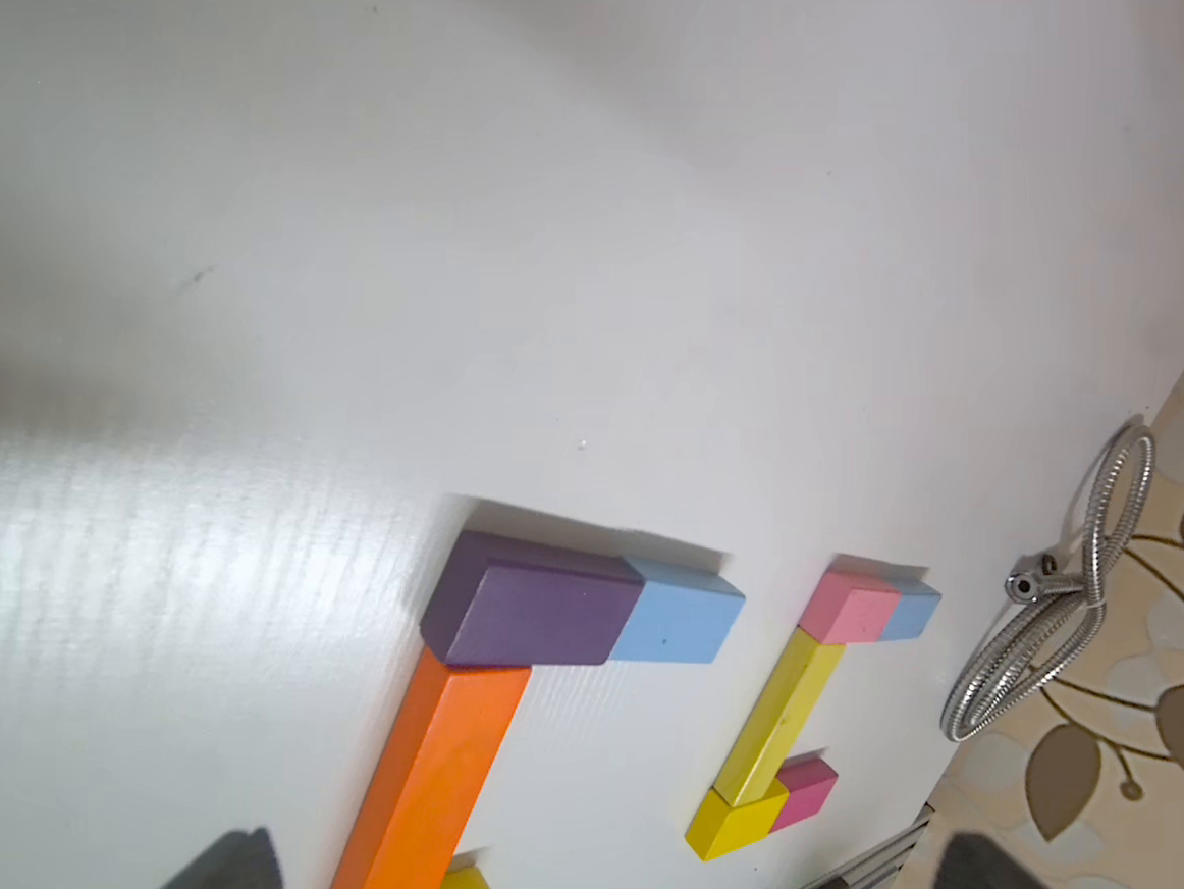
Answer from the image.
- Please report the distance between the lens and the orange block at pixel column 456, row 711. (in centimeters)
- The orange block at pixel column 456, row 711 sits about 17.9 cm away.
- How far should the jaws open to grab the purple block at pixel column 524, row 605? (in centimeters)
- I'd estimate 3.2 cm.
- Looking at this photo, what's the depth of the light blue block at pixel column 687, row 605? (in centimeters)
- Roughly 22.5 cm from the viewpoint.
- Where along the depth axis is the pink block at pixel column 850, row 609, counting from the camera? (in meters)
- I'd estimate 0.311 m.
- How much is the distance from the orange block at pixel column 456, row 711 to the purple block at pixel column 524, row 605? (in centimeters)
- I'd say 3.2 cm.
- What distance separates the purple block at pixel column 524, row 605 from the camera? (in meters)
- That's 0.176 m.
